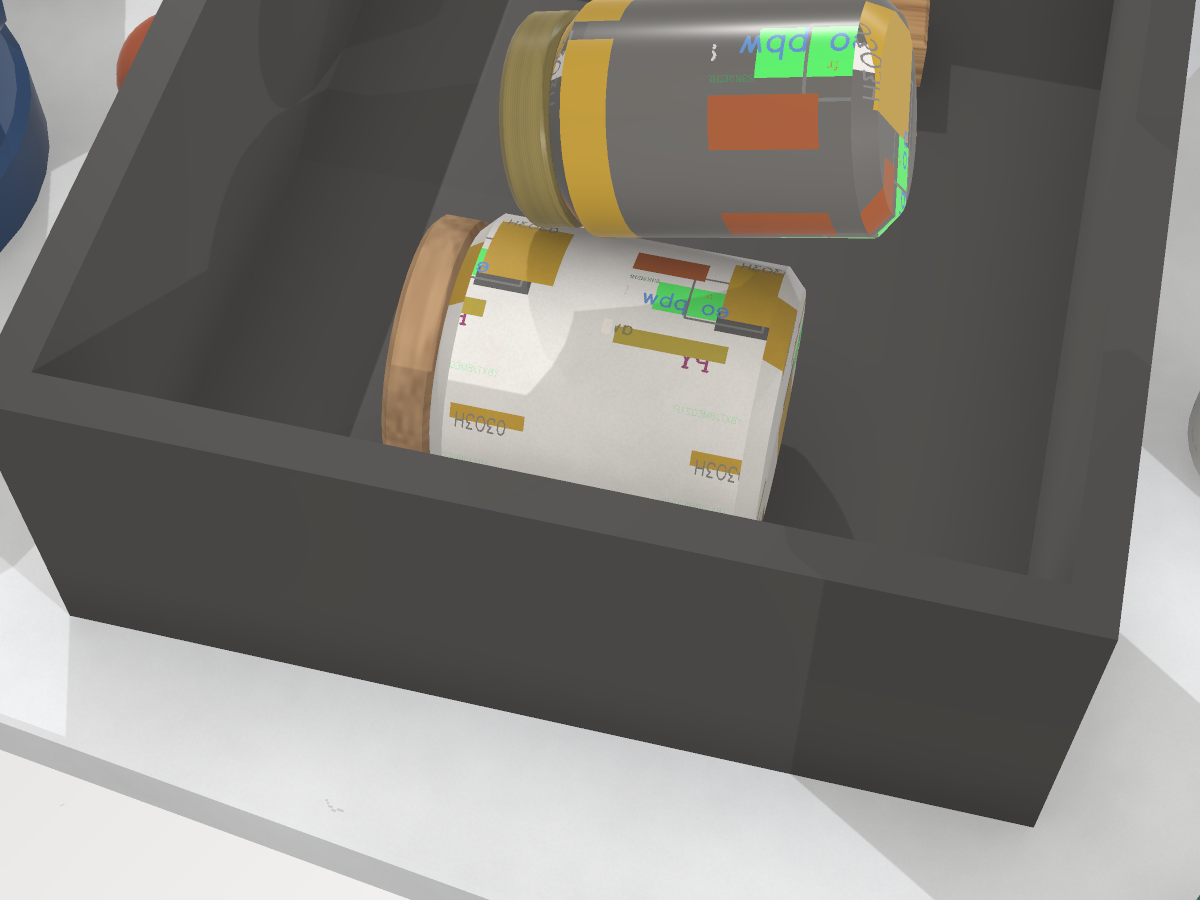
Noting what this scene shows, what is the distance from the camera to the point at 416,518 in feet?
1.754

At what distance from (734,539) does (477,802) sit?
14.1cm

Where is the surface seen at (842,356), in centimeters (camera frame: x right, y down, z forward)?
(8.1, -3.1, 68.8)

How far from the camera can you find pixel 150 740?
619 millimetres

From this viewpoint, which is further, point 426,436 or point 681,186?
point 426,436

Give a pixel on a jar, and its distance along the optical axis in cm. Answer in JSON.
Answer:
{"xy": [595, 361], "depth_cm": 58.6}

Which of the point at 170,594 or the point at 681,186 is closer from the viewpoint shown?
the point at 681,186

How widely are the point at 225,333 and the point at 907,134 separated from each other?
24.4 centimetres

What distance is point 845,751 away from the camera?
59.0 centimetres

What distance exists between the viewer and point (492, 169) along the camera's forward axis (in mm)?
733

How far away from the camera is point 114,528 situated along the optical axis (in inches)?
22.92

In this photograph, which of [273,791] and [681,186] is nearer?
[681,186]

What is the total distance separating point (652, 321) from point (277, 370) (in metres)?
0.158

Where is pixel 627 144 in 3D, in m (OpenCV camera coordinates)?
(0.008, -0.084, 0.567)

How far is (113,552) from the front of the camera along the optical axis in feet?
1.954

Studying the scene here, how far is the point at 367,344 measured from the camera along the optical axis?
692 millimetres

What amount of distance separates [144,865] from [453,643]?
0.841m

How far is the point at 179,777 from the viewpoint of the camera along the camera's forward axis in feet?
2.009
